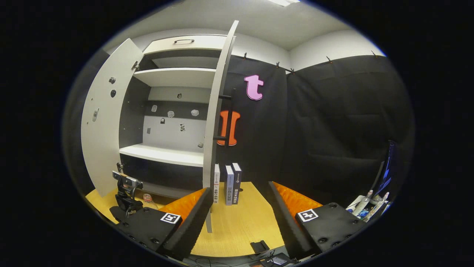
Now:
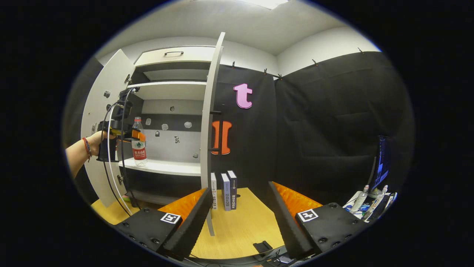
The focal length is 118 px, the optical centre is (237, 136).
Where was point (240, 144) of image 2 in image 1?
[248, 136]
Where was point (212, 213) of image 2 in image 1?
[212, 208]
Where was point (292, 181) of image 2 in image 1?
[297, 178]
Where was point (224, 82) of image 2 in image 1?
[235, 73]
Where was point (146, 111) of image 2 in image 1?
[152, 97]
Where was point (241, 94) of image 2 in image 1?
[252, 85]
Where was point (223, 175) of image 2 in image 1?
[227, 167]
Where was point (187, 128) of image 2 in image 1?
[194, 116]
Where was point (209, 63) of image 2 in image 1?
[219, 51]
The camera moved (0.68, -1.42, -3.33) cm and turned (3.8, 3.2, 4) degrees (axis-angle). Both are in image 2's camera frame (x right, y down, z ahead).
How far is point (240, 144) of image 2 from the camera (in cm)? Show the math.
In image 1: (248, 136)
Lens distortion: small
Without the rotation = (248, 136) rotated by (-3.8, -3.2, -4) degrees = (242, 143)
Disparity in x = 242 − 240 = 2 px, too small to triangulate
Depth by eye ≈ 108.2 cm
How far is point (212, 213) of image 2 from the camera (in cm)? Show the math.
In image 1: (212, 208)
Lens distortion: too large to triangulate
Depth by eye ≈ 59.8 cm
